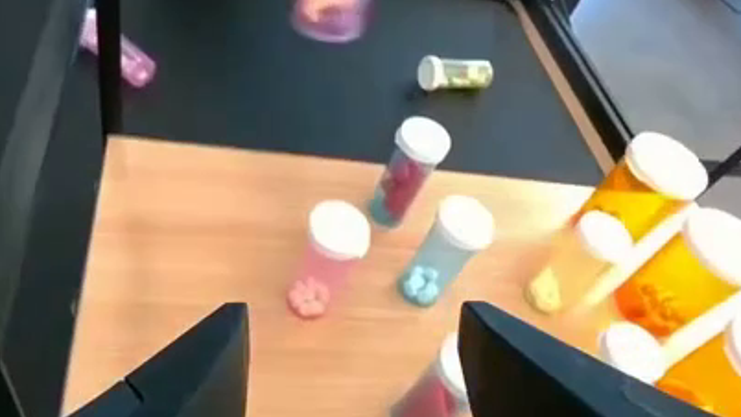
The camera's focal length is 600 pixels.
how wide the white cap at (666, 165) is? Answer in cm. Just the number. 4.5
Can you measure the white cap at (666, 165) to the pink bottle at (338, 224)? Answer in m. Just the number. 0.199
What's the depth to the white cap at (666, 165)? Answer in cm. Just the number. 32.5
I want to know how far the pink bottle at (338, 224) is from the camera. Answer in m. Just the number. 0.252
